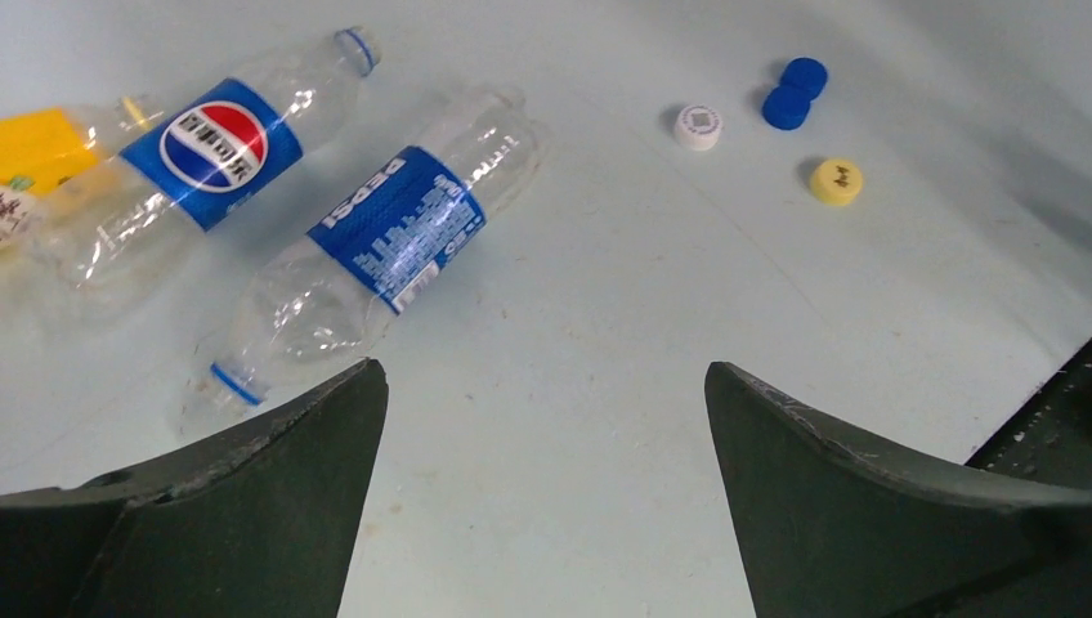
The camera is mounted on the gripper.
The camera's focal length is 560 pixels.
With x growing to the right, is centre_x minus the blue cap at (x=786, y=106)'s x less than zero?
Yes
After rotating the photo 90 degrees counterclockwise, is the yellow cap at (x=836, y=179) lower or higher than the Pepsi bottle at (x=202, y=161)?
Higher
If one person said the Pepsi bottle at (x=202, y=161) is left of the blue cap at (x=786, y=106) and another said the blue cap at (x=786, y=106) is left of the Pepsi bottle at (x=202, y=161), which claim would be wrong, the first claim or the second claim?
The second claim
